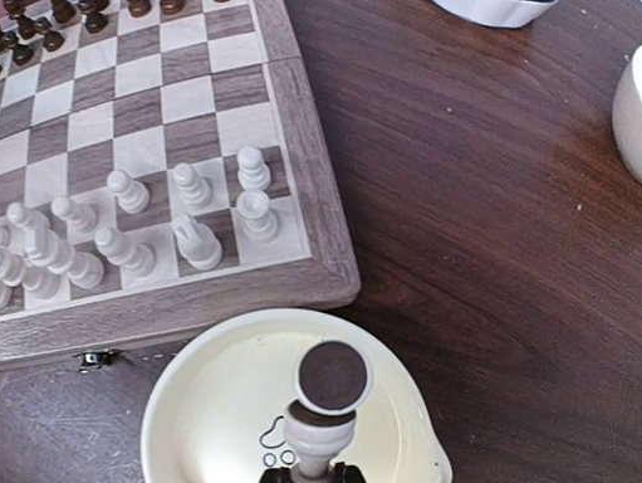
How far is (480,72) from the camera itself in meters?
0.275

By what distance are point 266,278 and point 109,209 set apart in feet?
0.305

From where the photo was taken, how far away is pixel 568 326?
22.0 cm

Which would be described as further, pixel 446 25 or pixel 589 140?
pixel 446 25

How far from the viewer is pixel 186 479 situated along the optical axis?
0.561 feet

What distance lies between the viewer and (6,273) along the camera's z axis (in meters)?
0.160

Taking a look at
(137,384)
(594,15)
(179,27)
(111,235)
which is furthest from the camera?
(594,15)

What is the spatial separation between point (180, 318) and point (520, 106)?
256 mm

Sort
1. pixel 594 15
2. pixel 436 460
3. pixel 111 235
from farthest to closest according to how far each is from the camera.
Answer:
pixel 594 15 → pixel 111 235 → pixel 436 460

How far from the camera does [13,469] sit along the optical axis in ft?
0.590

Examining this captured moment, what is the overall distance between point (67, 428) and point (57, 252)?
10.5 cm

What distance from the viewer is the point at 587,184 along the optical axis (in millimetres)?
251

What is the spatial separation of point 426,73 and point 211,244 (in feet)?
0.619

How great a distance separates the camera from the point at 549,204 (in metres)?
0.244

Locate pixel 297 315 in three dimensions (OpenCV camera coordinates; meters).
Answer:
(-0.010, 0.031, 0.181)

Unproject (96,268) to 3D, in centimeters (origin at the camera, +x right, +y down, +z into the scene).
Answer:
(-11.0, 1.3, 18.9)

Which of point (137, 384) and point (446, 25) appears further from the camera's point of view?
point (446, 25)

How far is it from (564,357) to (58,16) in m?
0.411

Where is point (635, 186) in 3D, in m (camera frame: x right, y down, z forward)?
(0.231, -0.042, 0.254)

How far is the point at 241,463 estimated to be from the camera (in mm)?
183

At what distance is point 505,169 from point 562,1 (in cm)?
22.1

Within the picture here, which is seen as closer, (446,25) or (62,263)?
(62,263)

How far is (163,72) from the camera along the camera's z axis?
23.4 cm
